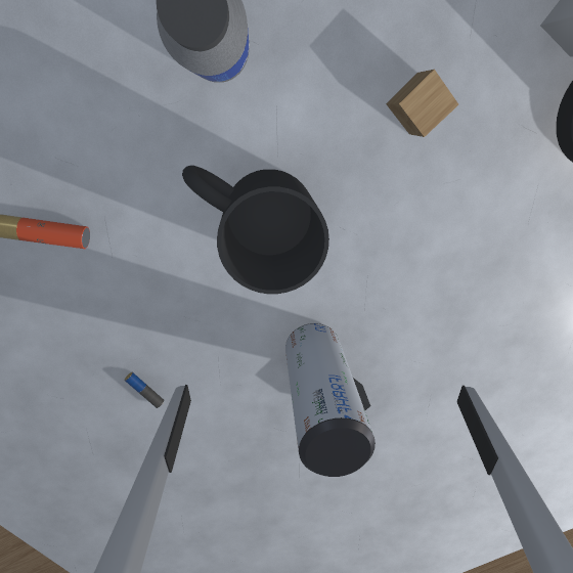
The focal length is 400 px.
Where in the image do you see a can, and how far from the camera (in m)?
(326,404), 0.273 m

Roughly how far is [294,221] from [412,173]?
0.346 feet

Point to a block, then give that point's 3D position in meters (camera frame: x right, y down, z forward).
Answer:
[423,103], at (0.095, -0.128, 0.277)

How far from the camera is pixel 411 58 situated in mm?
292

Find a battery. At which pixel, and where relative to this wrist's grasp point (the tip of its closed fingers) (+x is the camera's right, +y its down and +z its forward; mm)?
(44,231), offset (-201, -80, 165)

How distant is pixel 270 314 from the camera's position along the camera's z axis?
0.37 meters

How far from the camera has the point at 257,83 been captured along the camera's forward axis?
0.29 m

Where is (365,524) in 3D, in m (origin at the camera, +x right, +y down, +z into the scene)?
(0.102, 0.306, 0.509)

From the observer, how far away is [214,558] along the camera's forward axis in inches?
20.24

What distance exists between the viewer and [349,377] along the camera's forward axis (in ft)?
1.03

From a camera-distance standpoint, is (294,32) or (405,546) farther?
(405,546)

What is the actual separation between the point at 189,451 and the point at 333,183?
0.32 meters

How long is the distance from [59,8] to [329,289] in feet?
0.94

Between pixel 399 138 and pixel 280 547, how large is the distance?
510 millimetres

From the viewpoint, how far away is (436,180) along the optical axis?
1.085 ft

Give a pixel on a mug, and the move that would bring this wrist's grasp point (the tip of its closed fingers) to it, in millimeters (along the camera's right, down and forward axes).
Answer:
(265,228), offset (-31, -87, 192)

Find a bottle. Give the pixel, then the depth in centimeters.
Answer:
(204,34), 17.3 centimeters

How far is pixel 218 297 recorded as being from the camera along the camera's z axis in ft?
1.18

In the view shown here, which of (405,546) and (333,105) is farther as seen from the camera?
(405,546)

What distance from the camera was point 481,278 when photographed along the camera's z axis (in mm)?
373

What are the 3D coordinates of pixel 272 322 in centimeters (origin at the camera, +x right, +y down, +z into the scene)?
(-1.3, 3.4, 37.5)

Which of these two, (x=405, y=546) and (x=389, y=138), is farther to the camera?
(x=405, y=546)
